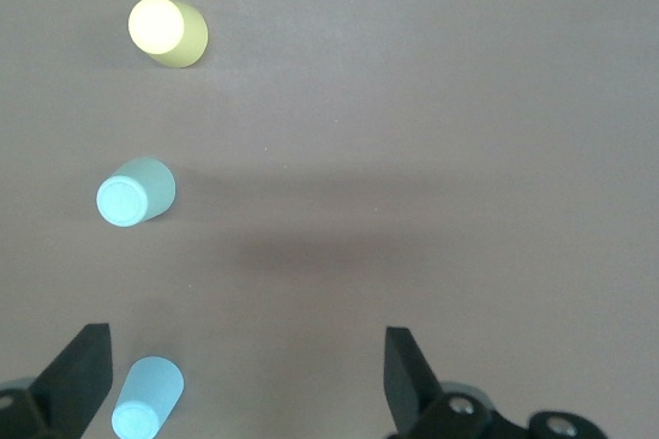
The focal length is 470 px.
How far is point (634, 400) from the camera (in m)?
0.601
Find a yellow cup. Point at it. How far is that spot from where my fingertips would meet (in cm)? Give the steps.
Where the fingertips would meet: at (253, 337), depth ≈ 16.4 cm
Yellow cup: at (167, 28), depth ≈ 46.7 cm
Ahead = object depth − fingertip depth = 46.7 − 16.4 = 30.3 cm
Right of the fingertips ≈ -10.7 cm
Down from the fingertips ≈ -20.1 cm
Distance = √(ahead² + right² + down²) = √(30.3² + (-10.7)² + (-20.1)²) = 37.9 cm
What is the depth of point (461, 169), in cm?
56.3
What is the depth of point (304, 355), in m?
0.607
